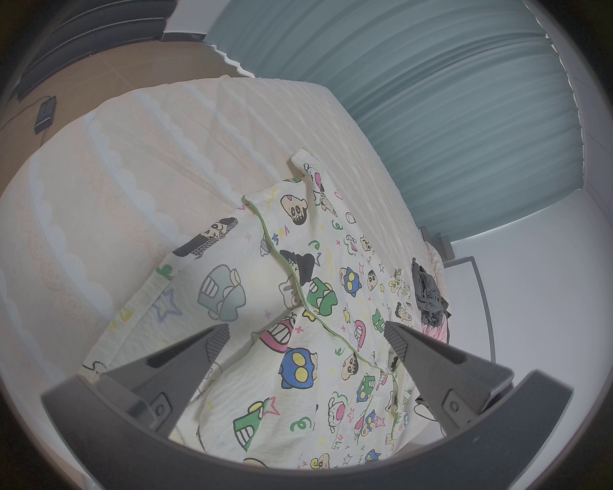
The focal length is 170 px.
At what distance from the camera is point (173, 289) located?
0.326 feet

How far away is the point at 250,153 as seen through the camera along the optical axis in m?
0.202

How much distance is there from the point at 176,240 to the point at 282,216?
0.115 metres

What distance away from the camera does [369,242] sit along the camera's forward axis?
37.7 centimetres

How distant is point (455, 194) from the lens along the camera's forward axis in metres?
1.206

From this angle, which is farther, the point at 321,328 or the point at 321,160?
the point at 321,160

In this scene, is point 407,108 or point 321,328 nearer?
point 321,328

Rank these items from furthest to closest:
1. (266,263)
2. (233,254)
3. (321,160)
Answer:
(321,160), (266,263), (233,254)

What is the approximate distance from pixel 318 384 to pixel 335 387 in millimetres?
35

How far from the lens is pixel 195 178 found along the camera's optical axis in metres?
0.141

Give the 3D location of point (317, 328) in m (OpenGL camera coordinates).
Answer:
(0.014, -0.096, -0.176)

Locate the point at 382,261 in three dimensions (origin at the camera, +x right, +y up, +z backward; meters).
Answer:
(0.198, -0.043, -0.400)

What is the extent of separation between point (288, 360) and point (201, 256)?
123 mm

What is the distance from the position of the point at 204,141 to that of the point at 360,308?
1.073 ft

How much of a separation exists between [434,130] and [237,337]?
1642 mm

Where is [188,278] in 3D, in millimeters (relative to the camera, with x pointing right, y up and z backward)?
(-90, -26, -110)

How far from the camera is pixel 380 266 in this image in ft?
1.215

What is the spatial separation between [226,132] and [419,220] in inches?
76.46

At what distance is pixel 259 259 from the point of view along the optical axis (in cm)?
16.1

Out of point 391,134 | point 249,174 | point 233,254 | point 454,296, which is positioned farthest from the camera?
point 454,296

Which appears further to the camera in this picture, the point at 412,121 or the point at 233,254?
the point at 412,121

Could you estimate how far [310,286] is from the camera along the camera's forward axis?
193mm

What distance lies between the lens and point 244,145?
0.198 metres
